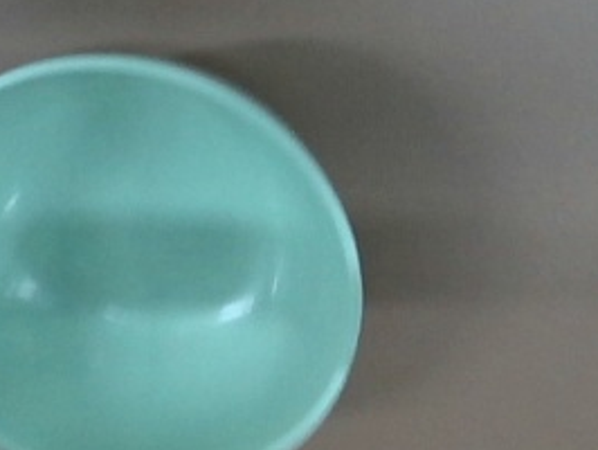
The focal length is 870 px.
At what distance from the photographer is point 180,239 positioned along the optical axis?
0.285 metres

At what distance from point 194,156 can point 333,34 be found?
0.058m

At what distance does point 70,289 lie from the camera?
29.4 centimetres

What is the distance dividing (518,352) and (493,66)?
9.9cm

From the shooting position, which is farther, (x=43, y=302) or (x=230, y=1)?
(x=43, y=302)

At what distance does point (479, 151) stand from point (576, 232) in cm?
4.2

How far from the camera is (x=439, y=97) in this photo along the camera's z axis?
26.6 cm

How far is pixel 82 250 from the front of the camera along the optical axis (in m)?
0.289

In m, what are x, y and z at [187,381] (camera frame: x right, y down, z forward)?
(-0.037, 0.051, 0.288)

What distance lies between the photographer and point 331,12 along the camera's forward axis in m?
0.258

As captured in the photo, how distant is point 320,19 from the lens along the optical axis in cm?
25.9

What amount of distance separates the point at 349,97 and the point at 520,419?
0.130 metres

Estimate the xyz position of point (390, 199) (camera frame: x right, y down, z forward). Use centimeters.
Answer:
(2.9, -0.9, 28.0)

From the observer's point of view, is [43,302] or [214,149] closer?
[214,149]

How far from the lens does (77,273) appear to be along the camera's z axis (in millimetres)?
292

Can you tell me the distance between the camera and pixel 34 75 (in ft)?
0.769

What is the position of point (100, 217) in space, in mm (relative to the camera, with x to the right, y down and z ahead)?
(-65, -3, 284)

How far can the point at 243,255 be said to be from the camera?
0.284 meters

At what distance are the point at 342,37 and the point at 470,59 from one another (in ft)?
0.128

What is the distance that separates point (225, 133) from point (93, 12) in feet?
0.181
